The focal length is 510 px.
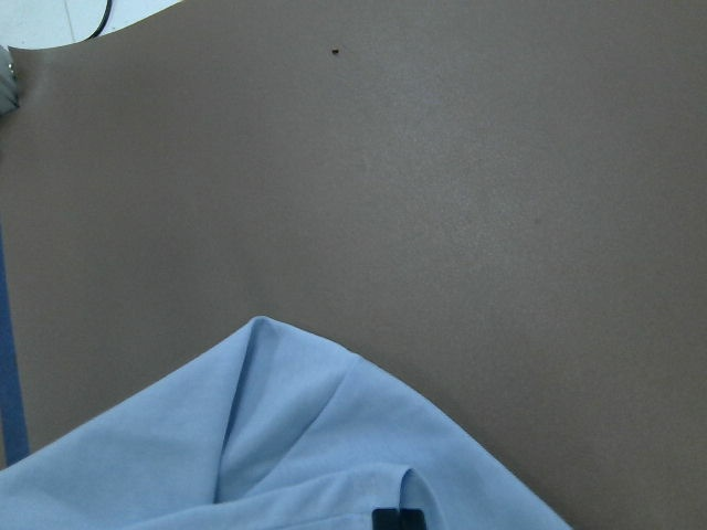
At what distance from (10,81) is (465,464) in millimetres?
278

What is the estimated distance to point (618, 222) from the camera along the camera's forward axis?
7.70 inches

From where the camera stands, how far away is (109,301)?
0.220 metres

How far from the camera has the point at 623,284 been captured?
18.7cm

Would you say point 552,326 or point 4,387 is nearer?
point 552,326

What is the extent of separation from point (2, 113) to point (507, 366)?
0.274 meters

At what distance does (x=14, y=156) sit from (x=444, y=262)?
222mm

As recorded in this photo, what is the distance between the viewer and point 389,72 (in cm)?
24.0

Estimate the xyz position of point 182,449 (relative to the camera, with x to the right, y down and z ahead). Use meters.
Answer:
(-0.064, 0.070, 0.190)

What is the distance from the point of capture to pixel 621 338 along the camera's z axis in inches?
7.09

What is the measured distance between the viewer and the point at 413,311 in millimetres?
196

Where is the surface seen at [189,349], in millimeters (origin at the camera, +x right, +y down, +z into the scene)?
(-67, 35, 206)

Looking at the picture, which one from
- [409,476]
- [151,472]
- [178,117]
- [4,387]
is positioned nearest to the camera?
[409,476]

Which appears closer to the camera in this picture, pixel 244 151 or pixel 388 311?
pixel 388 311

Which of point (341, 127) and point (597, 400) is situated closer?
point (597, 400)

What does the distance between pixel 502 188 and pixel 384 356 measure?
3.29 inches

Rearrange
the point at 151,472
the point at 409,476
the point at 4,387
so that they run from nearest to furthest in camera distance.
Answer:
1. the point at 409,476
2. the point at 151,472
3. the point at 4,387

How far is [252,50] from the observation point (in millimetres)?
259

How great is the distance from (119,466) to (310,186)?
13.4 centimetres

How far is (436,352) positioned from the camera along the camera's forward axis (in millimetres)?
189

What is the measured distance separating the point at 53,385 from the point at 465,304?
0.560 feet

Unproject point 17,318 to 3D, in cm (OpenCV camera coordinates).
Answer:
(-14.9, 2.4, 22.5)

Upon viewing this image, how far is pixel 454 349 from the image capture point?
188mm
